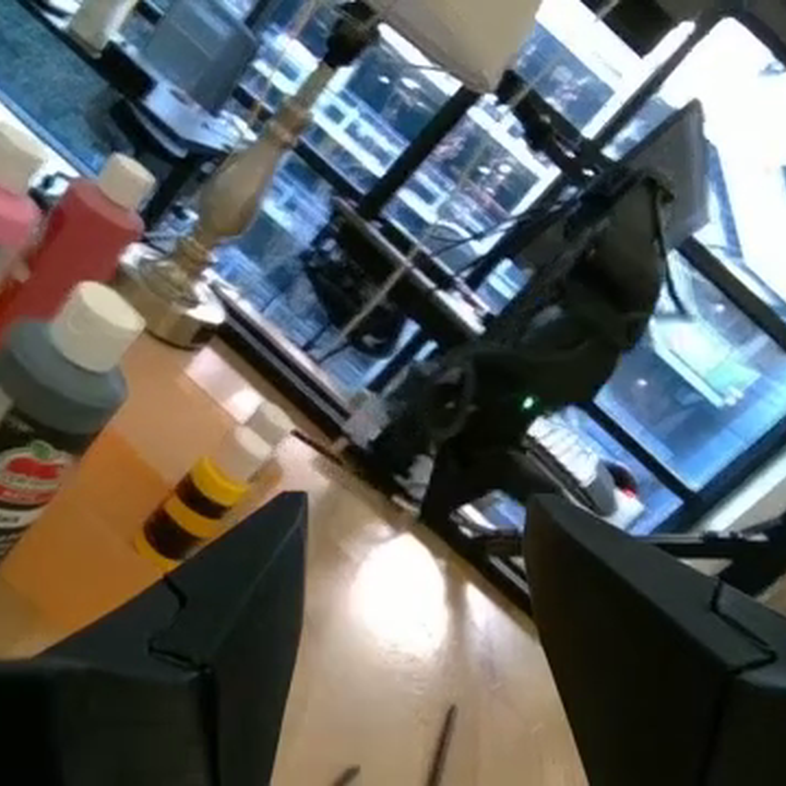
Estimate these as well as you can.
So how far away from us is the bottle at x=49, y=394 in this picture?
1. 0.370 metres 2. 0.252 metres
2
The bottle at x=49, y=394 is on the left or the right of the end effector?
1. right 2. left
2
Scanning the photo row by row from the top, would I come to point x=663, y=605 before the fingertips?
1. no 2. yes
1
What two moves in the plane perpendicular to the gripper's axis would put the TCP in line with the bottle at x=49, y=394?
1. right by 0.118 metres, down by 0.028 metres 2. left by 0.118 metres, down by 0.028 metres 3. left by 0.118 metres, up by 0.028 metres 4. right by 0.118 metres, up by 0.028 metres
2
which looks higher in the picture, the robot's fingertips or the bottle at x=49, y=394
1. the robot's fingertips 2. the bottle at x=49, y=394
2
